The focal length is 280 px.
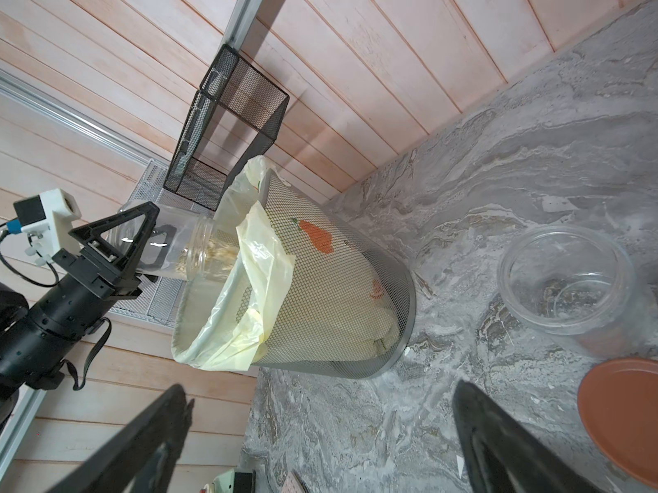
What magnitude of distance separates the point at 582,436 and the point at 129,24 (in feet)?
2.743

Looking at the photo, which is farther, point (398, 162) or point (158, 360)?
point (158, 360)

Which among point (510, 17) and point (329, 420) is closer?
point (510, 17)

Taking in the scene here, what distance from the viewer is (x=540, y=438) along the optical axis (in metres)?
0.265

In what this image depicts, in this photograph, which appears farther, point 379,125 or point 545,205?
point 379,125

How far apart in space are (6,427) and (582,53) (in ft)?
3.582

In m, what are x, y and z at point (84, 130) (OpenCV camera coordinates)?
(-0.630, -0.279, 0.692)

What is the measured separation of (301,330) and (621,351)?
0.969 feet

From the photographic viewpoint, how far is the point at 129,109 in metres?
0.655

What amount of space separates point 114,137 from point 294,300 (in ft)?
2.451

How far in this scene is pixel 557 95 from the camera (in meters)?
0.370

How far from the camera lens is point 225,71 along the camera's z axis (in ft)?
1.442

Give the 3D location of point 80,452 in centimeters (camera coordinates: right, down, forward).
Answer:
(-51.5, 40.0, 56.4)

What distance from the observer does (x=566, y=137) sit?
0.343m

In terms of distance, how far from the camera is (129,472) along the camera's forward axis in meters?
0.066

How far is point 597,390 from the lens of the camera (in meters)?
0.235

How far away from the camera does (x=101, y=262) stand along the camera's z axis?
27.4cm
